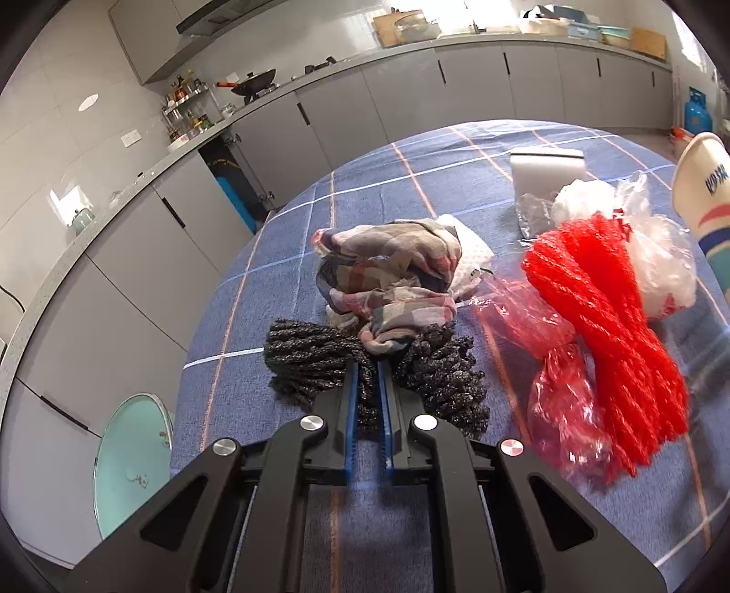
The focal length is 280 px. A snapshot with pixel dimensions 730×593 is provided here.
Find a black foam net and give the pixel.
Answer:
[310,361]

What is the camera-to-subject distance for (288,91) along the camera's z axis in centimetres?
119.6

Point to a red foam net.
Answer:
(607, 329)

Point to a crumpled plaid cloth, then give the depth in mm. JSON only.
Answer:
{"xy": [388, 274], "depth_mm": 132}

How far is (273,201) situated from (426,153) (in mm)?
1629

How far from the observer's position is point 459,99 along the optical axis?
4.123ft

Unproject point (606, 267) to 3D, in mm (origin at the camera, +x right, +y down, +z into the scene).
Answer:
(87, -12, 73)

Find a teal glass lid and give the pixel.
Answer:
(130, 461)

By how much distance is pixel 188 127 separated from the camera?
1.499m

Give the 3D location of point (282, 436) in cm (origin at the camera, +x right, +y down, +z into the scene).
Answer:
(-2.3, 3.9, 7.1)

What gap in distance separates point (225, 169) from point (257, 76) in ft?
2.096

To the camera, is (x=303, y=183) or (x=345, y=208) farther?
(x=303, y=183)

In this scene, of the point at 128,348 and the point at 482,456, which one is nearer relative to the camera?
the point at 482,456

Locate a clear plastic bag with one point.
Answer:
(657, 256)

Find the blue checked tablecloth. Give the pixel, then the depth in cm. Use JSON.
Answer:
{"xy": [365, 192], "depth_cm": 28.6}

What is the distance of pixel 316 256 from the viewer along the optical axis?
0.236 m

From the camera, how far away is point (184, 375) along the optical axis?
0.636 ft

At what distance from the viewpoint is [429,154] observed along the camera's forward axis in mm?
302

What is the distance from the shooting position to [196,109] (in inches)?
59.84

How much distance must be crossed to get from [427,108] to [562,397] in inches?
66.82

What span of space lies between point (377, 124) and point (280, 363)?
1640 mm

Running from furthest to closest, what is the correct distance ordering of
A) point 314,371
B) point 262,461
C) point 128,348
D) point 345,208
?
point 128,348, point 345,208, point 314,371, point 262,461

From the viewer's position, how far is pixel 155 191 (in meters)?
0.748
